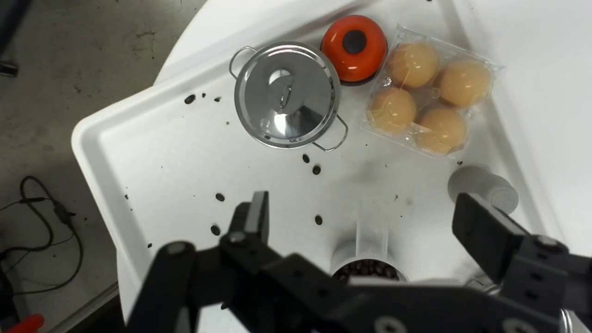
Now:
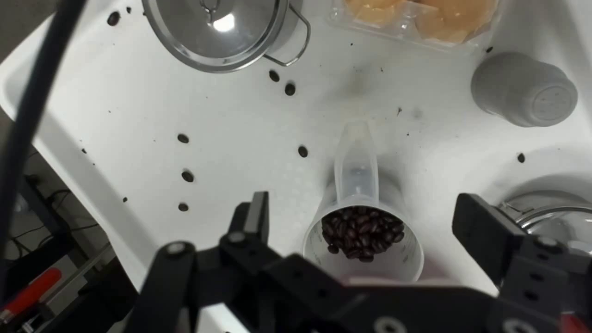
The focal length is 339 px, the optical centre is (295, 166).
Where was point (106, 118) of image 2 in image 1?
[156, 172]
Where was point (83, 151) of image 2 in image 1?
[126, 196]
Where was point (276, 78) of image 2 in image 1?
[307, 160]
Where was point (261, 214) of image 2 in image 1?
on the gripper
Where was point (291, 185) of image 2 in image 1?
[304, 247]
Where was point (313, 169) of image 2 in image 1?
[325, 235]
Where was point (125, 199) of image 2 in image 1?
[150, 245]
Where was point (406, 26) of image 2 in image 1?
[409, 138]
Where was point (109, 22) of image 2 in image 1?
[185, 101]
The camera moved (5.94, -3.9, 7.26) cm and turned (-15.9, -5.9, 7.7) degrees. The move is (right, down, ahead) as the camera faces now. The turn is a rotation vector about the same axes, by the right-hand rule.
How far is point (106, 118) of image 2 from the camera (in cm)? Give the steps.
Same point in image 1: (156, 172)
Lens distortion: small
Without the rotation = (156, 172) rotated by (15.9, 5.9, -7.7) degrees = (188, 94)
Disparity in x = 188 − 106 = 82 px
Pixels from centre = 188 − 295 = -107 px
Depth = (focal length × move right − pixels from centre × move ahead) ÷ disparity = (339 × 5.94 − (-107) × 7.26) ÷ 82 = (2013.66 − (-776.82)) ÷ 82 = 2790.48 ÷ 82 = 34.0 cm
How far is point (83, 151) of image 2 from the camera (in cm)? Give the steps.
Same point in image 1: (126, 196)
Lens distortion: small
Without the rotation = (126, 196) rotated by (15.9, 5.9, -7.7) degrees = (166, 122)
Disparity in x = 166 − 83 = 83 px
Pixels from centre = 166 − 295 = -129 px
Depth = (focal length × move right − pixels from centre × move ahead) ÷ disparity = (339 × 5.94 − (-129) × 7.26) ÷ 83 = (2013.66 − (-936.54)) ÷ 83 = 2950.2 ÷ 83 = 35.5 cm
